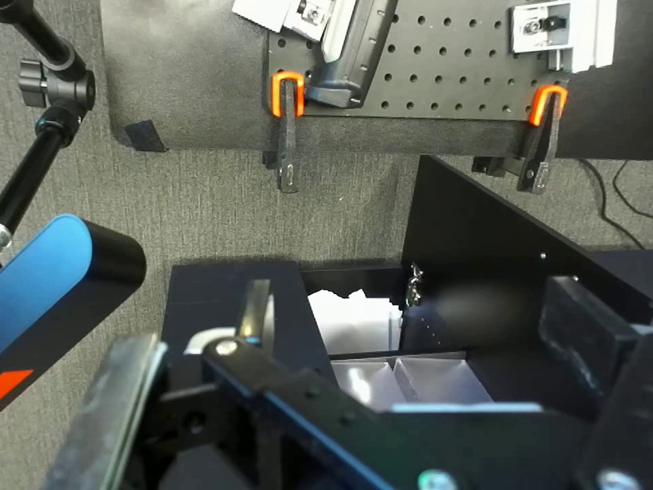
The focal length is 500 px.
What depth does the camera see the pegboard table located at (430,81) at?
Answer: Somewhere near 496 mm.
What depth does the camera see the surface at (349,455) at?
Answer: Somewhere near 76 mm.
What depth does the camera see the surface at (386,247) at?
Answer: Somewhere near 1492 mm.
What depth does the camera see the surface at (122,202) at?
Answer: Somewhere near 1274 mm.
